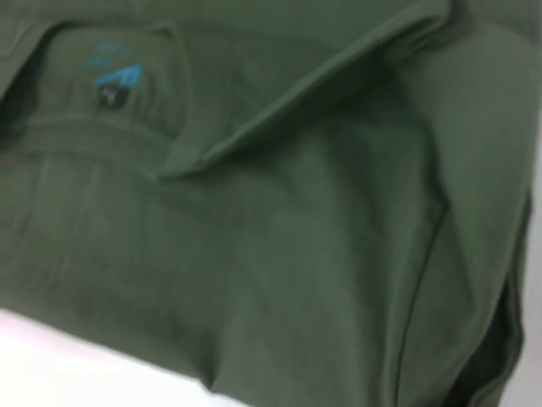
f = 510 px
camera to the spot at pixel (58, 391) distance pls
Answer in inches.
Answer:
11.3 in
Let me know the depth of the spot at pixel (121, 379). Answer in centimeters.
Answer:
27.3 cm
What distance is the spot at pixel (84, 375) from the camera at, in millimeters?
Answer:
282 mm
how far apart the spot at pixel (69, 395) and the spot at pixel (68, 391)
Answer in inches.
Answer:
0.1 in
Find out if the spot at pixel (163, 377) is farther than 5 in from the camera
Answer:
yes
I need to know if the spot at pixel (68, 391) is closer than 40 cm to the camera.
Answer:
yes
